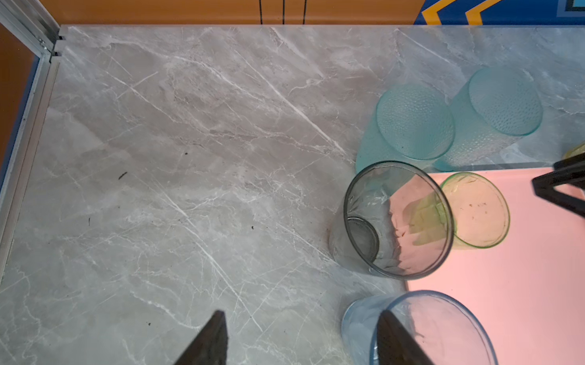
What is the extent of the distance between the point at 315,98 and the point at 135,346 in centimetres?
34.9

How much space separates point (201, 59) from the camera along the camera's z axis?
40.0 centimetres

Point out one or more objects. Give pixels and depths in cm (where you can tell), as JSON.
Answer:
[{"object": "grey glass", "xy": [399, 220]}, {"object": "blue glass", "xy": [448, 346]}, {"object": "tray", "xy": [550, 312], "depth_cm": 30.3}, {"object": "table", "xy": [179, 148], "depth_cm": 35.3}]

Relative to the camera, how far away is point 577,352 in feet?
0.955

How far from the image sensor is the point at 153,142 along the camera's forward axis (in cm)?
35.4

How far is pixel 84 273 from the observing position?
303 millimetres

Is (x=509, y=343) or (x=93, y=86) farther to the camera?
(x=93, y=86)

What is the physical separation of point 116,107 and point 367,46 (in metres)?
0.380

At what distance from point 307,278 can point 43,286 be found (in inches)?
11.01

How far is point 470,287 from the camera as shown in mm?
309

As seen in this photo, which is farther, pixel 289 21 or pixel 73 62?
pixel 289 21

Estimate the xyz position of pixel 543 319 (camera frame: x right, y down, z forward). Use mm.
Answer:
(293, 149, 301)

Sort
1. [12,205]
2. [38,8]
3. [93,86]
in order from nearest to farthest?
[12,205], [93,86], [38,8]

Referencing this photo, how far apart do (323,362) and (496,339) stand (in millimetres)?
196

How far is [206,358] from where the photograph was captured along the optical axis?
7.7cm

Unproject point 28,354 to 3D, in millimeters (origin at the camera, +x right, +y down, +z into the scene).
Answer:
(-257, 157, 279)

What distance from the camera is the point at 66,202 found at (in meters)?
0.327

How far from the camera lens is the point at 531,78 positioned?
16.50 inches
